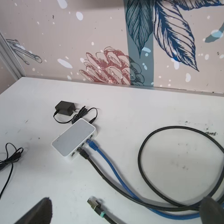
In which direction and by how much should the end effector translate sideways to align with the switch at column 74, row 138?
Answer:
Around 13.0cm to the left.
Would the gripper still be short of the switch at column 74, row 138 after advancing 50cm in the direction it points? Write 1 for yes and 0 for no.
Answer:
0
